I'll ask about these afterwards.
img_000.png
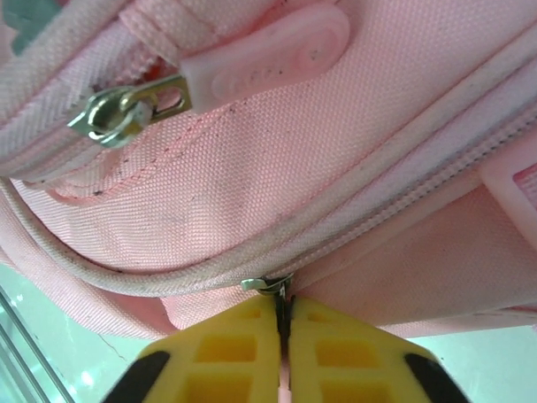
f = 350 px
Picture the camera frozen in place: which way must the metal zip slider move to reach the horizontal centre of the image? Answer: Right
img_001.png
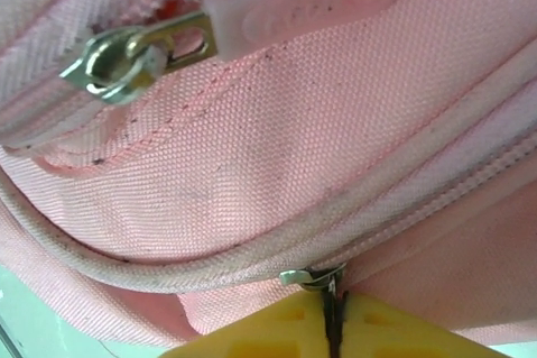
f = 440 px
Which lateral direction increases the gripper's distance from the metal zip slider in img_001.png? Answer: Right
